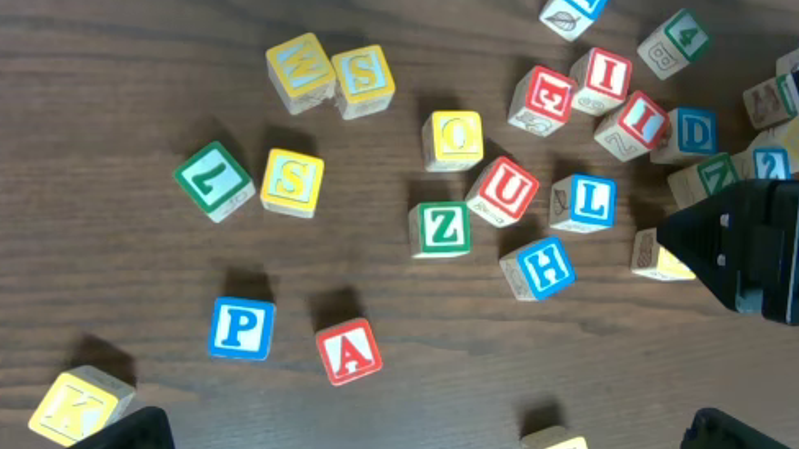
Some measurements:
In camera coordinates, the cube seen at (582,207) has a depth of 33 cm.
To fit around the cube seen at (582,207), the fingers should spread 4 cm.
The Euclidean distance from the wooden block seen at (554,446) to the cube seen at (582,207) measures 14 cm.
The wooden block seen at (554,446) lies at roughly 31 cm from the camera.
